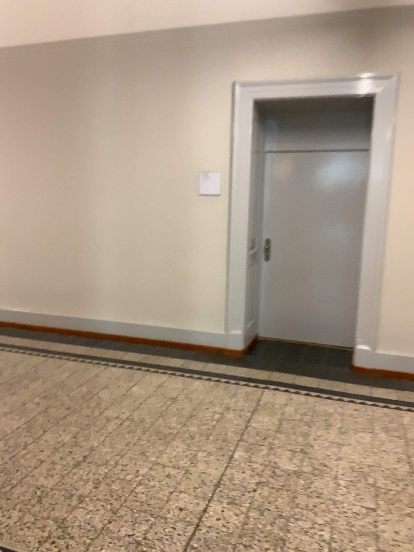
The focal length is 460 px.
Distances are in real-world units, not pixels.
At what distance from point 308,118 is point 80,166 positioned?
2.34 m

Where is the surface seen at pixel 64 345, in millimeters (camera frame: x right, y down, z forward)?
(-1374, 729, 4488)

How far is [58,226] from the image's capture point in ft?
16.2

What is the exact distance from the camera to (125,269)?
4750mm

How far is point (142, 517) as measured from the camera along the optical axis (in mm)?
2195

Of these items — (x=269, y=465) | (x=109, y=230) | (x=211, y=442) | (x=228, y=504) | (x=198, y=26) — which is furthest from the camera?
(x=109, y=230)

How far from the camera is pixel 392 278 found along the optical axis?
385 centimetres

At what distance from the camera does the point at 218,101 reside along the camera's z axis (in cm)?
418

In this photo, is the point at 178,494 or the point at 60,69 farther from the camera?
the point at 60,69

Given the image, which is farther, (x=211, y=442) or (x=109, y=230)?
(x=109, y=230)

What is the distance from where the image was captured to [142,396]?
11.3ft

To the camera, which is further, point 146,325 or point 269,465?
point 146,325

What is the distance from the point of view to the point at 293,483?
8.08ft

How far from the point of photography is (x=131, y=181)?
15.0 ft

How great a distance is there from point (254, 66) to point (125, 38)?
1322 millimetres

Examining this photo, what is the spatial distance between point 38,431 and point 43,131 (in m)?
3.16

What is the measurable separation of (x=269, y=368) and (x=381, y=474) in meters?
1.57

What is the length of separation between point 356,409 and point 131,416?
1.59 meters

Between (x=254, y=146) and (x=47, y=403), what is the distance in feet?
8.97

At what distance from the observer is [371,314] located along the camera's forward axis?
13.0 ft

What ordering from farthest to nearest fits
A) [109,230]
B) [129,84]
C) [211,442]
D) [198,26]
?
[109,230] > [129,84] > [198,26] > [211,442]

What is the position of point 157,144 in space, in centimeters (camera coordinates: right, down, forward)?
(-47, -121, 444)

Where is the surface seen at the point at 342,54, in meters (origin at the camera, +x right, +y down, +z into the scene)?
(1.12, -1.77, 3.79)
